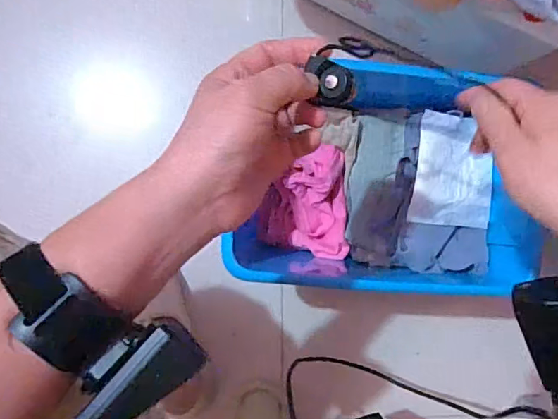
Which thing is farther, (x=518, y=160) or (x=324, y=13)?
(x=324, y=13)

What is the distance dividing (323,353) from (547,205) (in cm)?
45.3

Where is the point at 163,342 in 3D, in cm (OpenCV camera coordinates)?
(-5.9, 6.8, 25.5)

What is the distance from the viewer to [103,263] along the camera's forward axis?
0.809 feet

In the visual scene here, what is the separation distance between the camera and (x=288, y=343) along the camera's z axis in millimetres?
669

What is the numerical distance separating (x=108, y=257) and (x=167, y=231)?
0.102 ft

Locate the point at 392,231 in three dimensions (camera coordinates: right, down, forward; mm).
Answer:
(129, 25, 556)

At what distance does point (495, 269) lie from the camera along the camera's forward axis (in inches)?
21.25

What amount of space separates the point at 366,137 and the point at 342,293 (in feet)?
0.74

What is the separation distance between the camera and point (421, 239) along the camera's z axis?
544 millimetres

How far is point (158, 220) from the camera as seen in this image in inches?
10.04

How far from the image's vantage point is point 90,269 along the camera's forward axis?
24.4 centimetres

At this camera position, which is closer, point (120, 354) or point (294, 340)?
point (120, 354)

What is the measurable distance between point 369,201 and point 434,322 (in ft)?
0.69

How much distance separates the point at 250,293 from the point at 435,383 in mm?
276

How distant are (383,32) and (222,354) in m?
0.46

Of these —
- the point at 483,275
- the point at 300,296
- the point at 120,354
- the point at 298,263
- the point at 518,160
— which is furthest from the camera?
the point at 300,296

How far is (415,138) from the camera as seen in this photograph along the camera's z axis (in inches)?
21.00

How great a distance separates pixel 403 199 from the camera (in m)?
0.55

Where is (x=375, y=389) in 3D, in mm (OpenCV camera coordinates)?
(133, 245, 666)

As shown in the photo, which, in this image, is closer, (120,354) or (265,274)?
(120,354)

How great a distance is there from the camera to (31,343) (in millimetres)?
229

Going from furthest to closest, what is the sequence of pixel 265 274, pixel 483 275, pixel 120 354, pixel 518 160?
pixel 483 275, pixel 265 274, pixel 518 160, pixel 120 354
